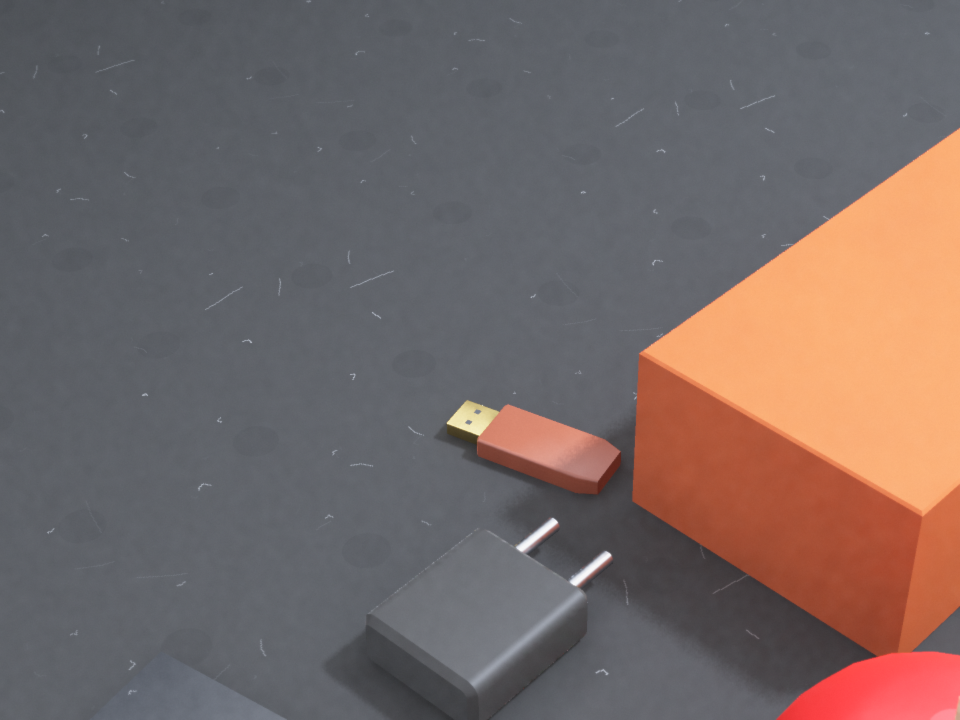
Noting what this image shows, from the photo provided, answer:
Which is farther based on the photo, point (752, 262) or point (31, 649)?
point (752, 262)

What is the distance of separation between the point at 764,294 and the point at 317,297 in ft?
0.529

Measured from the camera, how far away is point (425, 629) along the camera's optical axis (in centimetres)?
48.0

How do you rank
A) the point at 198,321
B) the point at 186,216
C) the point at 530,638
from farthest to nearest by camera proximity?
the point at 186,216 → the point at 198,321 → the point at 530,638

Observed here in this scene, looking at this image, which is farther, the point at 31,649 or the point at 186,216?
the point at 186,216

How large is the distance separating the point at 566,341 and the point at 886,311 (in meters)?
0.116

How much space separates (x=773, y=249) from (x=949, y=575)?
17.2 cm

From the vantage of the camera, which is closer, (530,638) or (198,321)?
(530,638)

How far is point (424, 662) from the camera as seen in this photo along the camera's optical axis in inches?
18.65

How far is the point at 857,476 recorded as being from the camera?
18.31 inches

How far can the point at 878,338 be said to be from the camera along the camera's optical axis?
0.506 meters

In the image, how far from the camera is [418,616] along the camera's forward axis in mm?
483

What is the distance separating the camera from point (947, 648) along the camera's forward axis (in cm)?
49.5

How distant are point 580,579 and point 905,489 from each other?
0.091 meters

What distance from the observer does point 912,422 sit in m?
0.480

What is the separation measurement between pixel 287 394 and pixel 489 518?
0.082 m

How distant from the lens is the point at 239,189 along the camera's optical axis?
664 millimetres

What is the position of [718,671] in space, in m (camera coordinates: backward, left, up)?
(-0.490, -0.062, -0.081)

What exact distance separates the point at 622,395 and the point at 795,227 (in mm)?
107

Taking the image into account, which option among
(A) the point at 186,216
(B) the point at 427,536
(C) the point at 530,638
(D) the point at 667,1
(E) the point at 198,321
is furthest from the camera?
(D) the point at 667,1

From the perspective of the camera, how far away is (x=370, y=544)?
528 mm

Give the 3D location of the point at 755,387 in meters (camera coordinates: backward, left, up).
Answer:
(-0.491, -0.071, -0.007)

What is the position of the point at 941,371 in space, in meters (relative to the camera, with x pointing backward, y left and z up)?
(-0.495, -0.120, -0.003)
